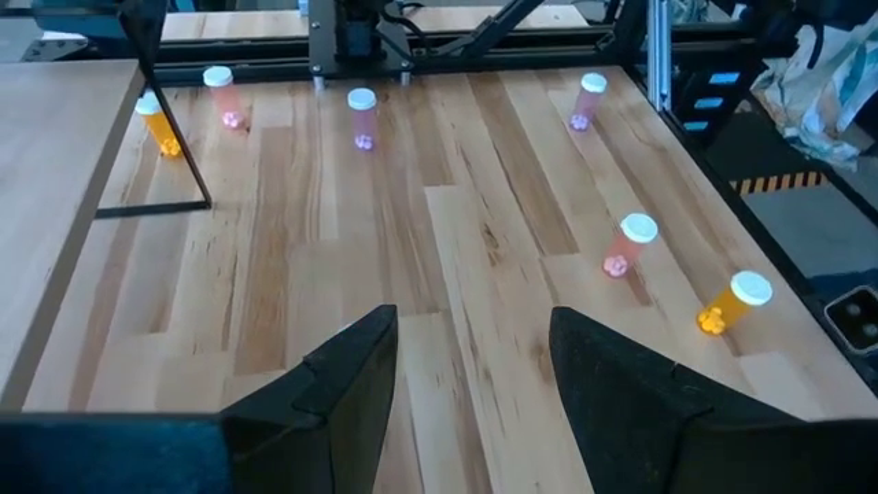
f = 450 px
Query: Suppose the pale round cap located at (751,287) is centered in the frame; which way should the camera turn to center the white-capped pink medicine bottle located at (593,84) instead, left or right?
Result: left
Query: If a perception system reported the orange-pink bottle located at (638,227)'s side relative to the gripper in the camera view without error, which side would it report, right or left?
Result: right
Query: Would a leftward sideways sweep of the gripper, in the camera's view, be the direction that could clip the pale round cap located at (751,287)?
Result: no
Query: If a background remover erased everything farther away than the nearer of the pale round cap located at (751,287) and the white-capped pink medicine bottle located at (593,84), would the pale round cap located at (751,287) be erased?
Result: no
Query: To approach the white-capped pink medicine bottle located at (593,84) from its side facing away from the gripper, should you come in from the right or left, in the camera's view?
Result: right
